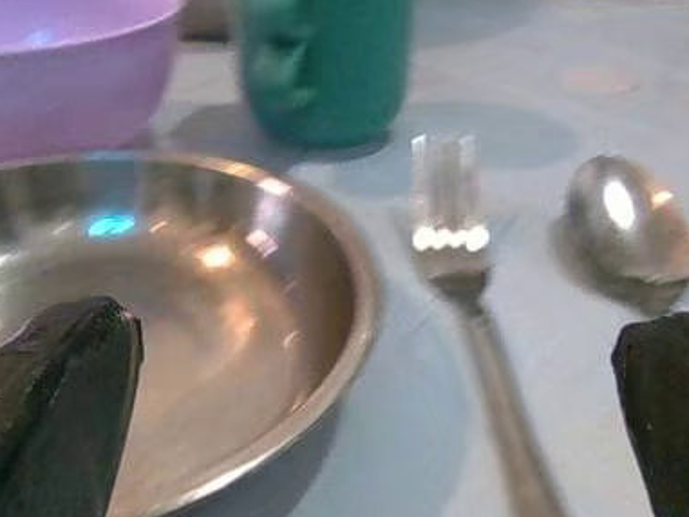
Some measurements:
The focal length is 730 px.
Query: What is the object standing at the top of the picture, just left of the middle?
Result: It is a green cup with a handle.
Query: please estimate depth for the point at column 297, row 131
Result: about 31.2 centimeters
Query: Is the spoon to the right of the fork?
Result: Yes, the spoon is to the right of the fork.
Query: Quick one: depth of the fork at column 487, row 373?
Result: about 20.4 centimeters
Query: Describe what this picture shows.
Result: A blurry close-up shows dishes and cutlery on a pale surface, with two dark gripper fingers at the lower edges.
